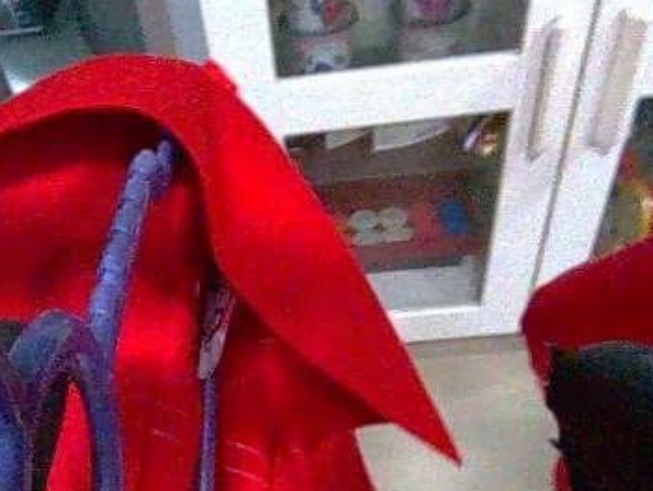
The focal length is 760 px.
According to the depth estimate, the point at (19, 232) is 17.8cm from the camera.
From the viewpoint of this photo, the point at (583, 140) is 82.5cm away.
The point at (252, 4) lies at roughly 69.4cm from the camera.
